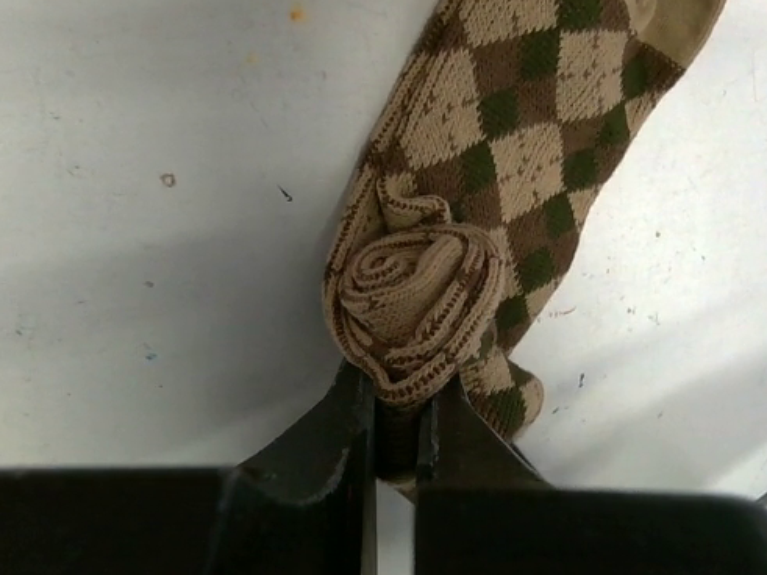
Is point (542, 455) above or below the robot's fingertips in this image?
below

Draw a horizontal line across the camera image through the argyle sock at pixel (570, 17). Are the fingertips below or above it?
below

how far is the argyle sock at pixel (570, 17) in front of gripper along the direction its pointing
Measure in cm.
approx. 7 cm

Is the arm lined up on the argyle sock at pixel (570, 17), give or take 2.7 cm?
no

